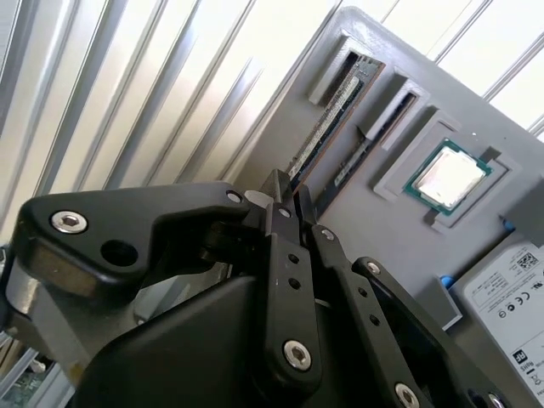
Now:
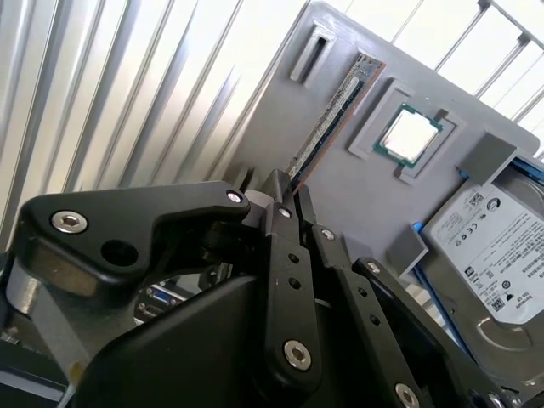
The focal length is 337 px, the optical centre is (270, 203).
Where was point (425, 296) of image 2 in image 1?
hidden
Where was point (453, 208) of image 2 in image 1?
[494, 266]
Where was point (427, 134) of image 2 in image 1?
[470, 177]
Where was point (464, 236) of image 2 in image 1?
[511, 307]
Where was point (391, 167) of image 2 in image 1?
[421, 212]
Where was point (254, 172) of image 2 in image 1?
hidden
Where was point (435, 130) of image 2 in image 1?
[482, 173]
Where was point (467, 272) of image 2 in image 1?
[516, 356]
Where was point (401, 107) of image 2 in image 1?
[443, 143]
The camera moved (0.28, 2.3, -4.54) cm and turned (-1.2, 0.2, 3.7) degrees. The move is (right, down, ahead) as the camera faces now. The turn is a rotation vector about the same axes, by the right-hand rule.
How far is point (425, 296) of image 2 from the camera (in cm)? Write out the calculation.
Same point in image 1: hidden, so can't triangulate
Estimated depth ≈ 33.2 cm
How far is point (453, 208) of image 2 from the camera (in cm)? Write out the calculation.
Same point in image 1: (494, 266)
Lens distortion: small
Corrected for the turn = (494, 266) rotated by (1.2, -0.2, -3.7) degrees = (495, 244)
Disparity in x = 495 − 453 = 42 px
Pixels from centre = 495 − 270 = 225 px
Depth = (focal length × move right − pixels from centre × move ahead) ÷ disparity = (337 × 0.28 − 225 × (-4.54)) ÷ 42 = (94.36 − (-1021.5)) ÷ 42 = 1115.86 ÷ 42 = 26.6 cm
